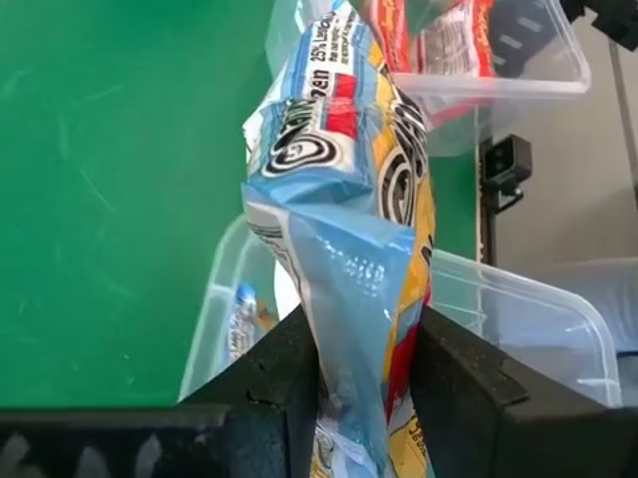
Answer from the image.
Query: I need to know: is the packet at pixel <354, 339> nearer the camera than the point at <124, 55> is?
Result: Yes
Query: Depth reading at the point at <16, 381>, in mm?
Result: Around 275 mm
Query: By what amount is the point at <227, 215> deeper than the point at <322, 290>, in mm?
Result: Around 284 mm
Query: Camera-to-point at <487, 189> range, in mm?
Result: Around 476 mm
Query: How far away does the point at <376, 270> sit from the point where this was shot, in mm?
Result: Around 76 mm
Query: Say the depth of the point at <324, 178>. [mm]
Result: Around 83 mm
